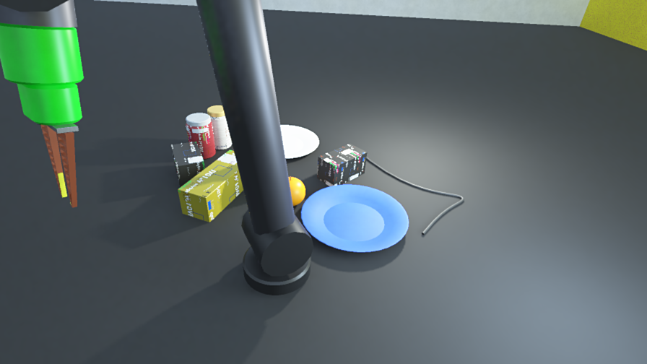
In this photo, of the box at (341, 165) and the surface at (133, 305), the one closer to the camera is the surface at (133, 305).
The actual distance between the surface at (250, 276) and the plate at (354, 218) is close to 307mm.
A string stretched from the box at (341, 165) to the surface at (133, 305) would measure 567mm.
The depth at the plate at (354, 218) is 901mm.
In this image, the depth of the surface at (209, 121) is roughly 1063mm.
Of the two, the surface at (221, 107) and the surface at (71, 262), the one nearest the camera is the surface at (71, 262).
From the lens, the surface at (250, 276) is about 697mm away.
From the lens, the surface at (202, 132) is about 1052mm away.
